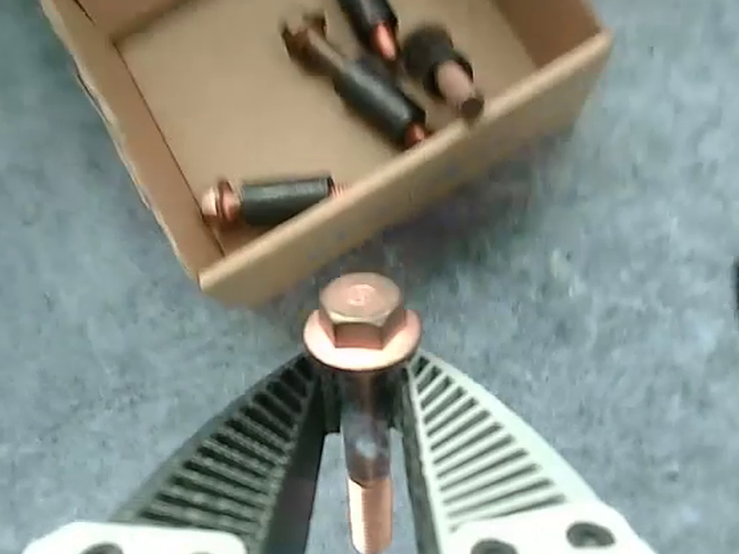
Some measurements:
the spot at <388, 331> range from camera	11.5 centimetres.
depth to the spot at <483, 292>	22.8 centimetres.
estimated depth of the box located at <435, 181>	21.0 centimetres.
